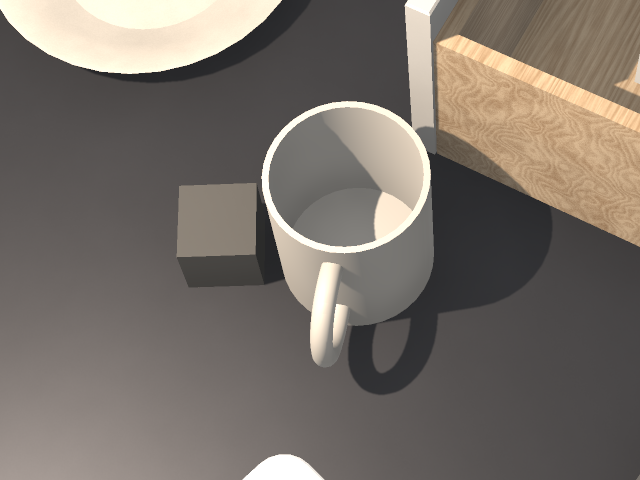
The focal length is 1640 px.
### how wide would u say the block is
Give it in inches. Leave out the unit.
1.7

### Tell me how wide the mug is. Give it in inches. Leave out the unit.
2.8

### Distance of the block from the lens, in inches? Leave out the unit.
30.1

